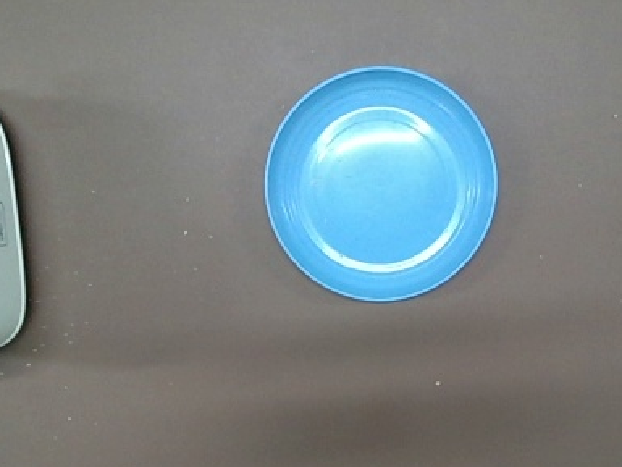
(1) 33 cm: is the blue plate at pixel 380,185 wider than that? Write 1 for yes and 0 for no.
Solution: 0
